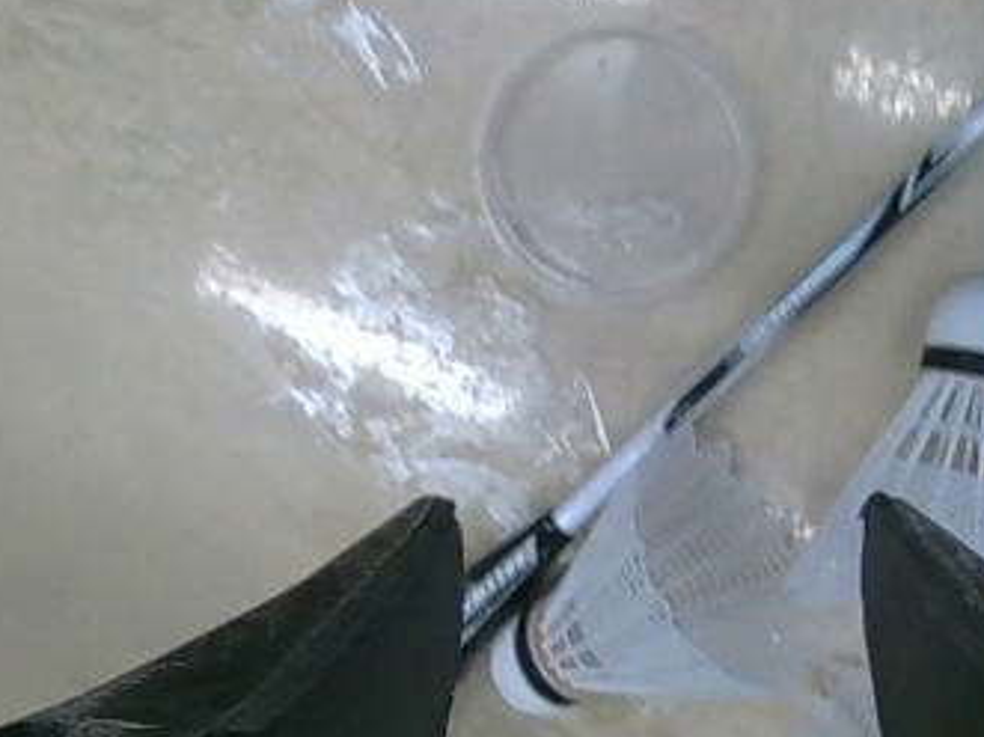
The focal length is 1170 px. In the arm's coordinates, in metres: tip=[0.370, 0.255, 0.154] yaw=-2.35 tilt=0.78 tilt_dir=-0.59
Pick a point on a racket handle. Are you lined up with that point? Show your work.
Racket handle: at (503, 578)
Spot straight below the gripper: (770, 393)
Error right in the image ≈ -0.063 m
Error up in the image ≈ -0.046 m
Image right, in the arm's axes = (cos(yaw), sin(yaw)) = (cos(-2.35), sin(-2.35)) = (-0.703, -0.711)
Image up, in the arm's axes = (-sin(yaw), cos(yaw)) = (0.711, -0.703)
Move = error right * image right + error up * image up = -0.063 * (-0.703, -0.711) + (-0.046) * (0.711, -0.703) = (0.012, 0.077) m
Target = tip + move = (0.370, 0.255) + (0.012, 0.077) = (0.382, 0.332) m
Distance to move = sqrt(0.012^2 + 0.077^2) = 0.078 m
Lined up (within 0.02 m)? 0.078 >= 0.02, so no
